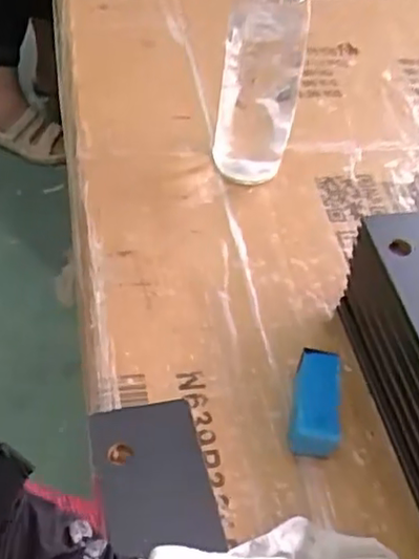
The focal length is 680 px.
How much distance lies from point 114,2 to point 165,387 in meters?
0.447

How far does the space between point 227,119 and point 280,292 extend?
0.463 feet

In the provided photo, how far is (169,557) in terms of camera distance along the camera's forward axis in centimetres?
32.0

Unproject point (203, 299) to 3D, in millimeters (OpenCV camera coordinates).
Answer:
(-5, 14, 478)

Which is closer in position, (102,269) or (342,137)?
(102,269)

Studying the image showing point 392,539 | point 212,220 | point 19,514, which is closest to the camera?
point 19,514

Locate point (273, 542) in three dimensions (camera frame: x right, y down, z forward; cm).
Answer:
(3.4, 13.9, 35.4)

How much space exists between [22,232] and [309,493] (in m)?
1.219

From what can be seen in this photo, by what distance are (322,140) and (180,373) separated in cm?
26.4

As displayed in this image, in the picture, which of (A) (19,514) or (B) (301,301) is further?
(B) (301,301)

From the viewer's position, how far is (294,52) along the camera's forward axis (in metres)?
0.471

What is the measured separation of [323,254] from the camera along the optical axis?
513 mm

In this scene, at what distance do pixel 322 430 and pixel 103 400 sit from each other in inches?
5.36

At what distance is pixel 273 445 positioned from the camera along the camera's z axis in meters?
0.414

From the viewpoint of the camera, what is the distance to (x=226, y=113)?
0.523m

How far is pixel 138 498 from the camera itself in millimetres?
384

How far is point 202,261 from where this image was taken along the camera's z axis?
49.7 centimetres

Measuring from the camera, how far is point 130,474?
0.393 meters

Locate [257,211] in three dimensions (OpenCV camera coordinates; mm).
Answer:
(38, -53, 539)

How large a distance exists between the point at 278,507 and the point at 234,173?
0.273 m

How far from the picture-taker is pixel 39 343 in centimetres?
142.7

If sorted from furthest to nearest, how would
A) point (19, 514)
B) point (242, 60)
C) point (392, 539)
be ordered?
1. point (242, 60)
2. point (392, 539)
3. point (19, 514)
